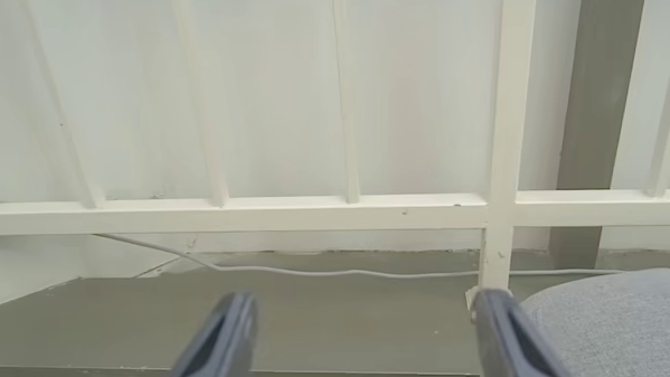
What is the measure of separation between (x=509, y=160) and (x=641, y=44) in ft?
0.994

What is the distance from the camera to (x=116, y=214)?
2.599 ft

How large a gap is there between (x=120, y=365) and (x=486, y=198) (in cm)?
55.5

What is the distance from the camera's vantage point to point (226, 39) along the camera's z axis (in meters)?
0.923

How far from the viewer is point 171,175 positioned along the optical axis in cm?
102.3

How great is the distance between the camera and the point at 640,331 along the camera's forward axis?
13.39 inches

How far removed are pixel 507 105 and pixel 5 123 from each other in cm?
73.8

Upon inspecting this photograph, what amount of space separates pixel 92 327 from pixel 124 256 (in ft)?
0.607

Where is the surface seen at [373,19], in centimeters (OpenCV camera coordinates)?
(6.0, -25.5, 87.3)

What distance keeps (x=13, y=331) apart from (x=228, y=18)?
1.976ft

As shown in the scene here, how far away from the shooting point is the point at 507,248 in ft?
2.438

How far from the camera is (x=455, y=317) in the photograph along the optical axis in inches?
30.97

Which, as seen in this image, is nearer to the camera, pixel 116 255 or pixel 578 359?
pixel 578 359

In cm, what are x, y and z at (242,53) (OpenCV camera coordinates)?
(-15.0, -21.7, 92.8)

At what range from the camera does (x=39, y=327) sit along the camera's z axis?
0.849 m

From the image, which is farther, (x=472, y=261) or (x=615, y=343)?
(x=472, y=261)

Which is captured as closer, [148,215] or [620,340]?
[620,340]

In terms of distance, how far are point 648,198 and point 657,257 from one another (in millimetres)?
271

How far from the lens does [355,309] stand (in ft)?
2.702

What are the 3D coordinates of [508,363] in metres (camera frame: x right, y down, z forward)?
(0.028, 0.028, 0.084)

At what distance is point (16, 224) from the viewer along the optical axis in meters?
0.819
